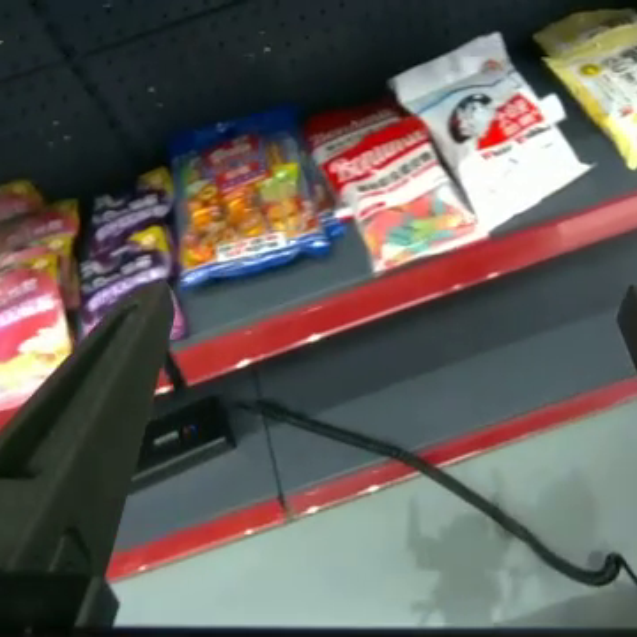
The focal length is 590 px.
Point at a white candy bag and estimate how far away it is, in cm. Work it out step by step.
Location: (496, 135)
Edge pixels: (443, 156), (535, 94)
Apparent span = √((535 − 443)² + (156 − 94)²) = 111 px
Real span ≈ 12.9 cm
Depth = focal length × real span / apparent span = 590 × 12.9 / 111 = 68.6 cm
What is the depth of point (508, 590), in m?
0.92
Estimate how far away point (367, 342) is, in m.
1.03
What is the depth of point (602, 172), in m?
0.64
